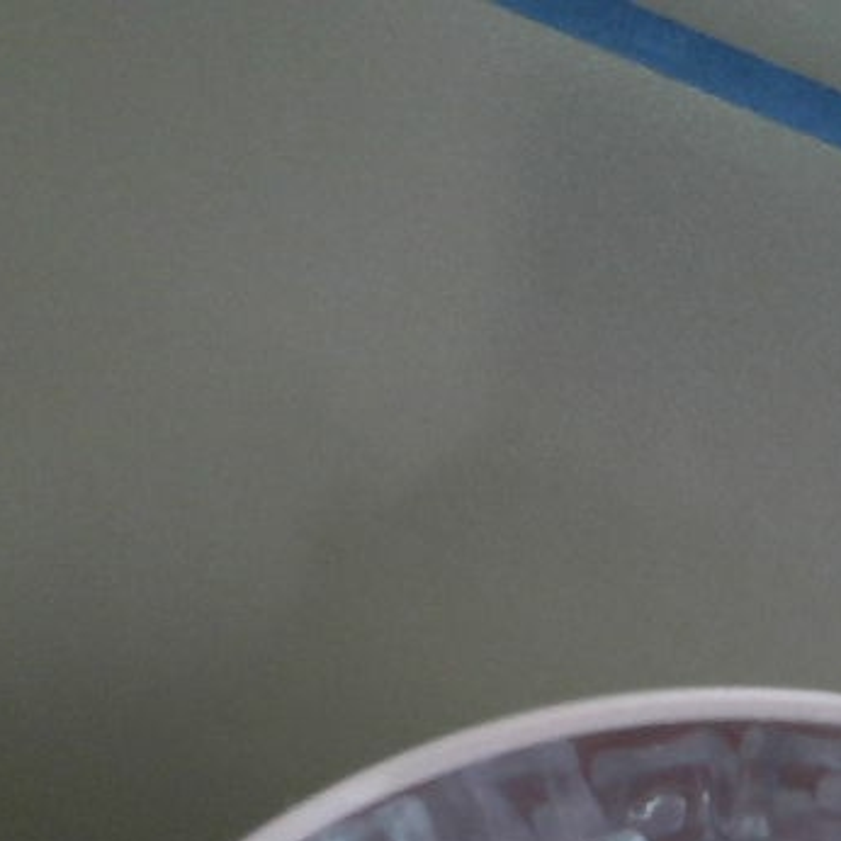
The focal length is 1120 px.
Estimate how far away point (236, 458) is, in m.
0.221
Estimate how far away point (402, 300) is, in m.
0.220
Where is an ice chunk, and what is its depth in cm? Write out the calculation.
Position in the image: (659, 788)
Edges: (604, 809), (735, 781)
Size in the image = √((735 − 604)² + (809 − 781)²) = 134 px
Physical size ≈ 2.2 cm
Depth = focal length × physical size / size in the image = 1120 × 2.2 / 134 = 18.4 cm
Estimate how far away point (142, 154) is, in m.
0.216
